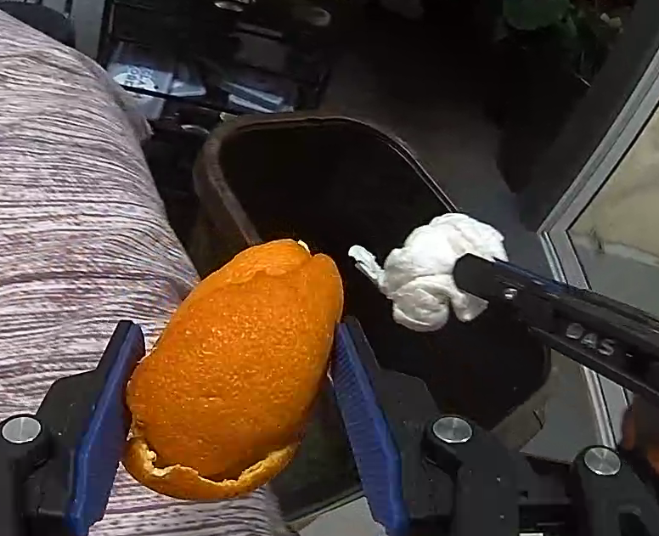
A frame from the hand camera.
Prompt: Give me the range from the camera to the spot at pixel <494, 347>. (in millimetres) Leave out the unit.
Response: 428

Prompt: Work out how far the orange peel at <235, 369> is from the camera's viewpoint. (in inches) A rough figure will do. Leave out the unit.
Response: 4

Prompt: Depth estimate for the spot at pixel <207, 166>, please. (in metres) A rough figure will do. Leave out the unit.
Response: 0.34

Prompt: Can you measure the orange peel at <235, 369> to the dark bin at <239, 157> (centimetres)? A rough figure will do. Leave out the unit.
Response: 33

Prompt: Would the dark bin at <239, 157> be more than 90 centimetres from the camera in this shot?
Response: no

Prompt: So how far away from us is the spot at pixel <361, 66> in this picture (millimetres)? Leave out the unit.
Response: 2143

